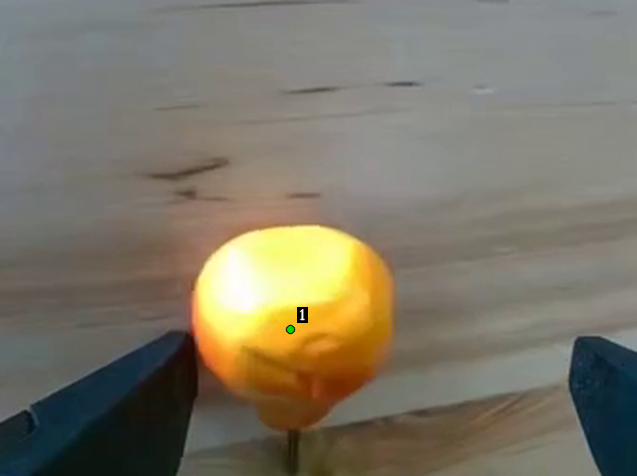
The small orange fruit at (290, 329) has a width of 3.0 cm.
